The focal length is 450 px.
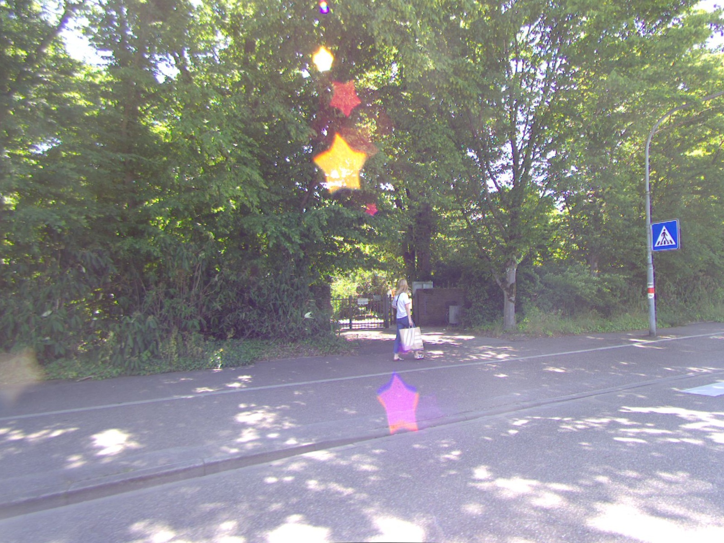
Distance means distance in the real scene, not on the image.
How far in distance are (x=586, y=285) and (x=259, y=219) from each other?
10461 mm

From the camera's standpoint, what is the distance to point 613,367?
801 centimetres

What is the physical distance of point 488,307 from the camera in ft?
48.1

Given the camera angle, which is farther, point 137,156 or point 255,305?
point 255,305

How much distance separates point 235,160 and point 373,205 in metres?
3.39

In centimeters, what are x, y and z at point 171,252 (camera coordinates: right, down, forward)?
(-392, -37, 943)

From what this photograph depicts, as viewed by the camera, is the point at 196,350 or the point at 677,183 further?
the point at 677,183

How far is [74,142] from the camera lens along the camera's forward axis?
31.9 ft

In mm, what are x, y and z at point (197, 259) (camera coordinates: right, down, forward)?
(-3525, -261, 9822)

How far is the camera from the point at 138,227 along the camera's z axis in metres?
9.94

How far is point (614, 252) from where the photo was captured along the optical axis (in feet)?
51.1

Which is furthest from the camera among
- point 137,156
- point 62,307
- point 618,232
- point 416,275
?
point 416,275

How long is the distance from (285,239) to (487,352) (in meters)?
4.90

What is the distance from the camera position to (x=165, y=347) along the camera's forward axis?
8.27m

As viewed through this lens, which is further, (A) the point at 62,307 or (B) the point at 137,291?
(B) the point at 137,291

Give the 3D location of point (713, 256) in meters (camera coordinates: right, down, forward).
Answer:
(16.26, -0.65, 19.70)

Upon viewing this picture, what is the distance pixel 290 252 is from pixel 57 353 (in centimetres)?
472

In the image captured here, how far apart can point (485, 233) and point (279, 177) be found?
6675 mm

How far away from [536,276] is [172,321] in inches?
456

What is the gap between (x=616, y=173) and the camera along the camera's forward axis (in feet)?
48.1

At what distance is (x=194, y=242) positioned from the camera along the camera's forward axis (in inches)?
406

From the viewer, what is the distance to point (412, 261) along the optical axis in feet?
75.0

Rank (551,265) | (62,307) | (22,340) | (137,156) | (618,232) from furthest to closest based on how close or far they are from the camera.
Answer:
(551,265)
(618,232)
(137,156)
(62,307)
(22,340)
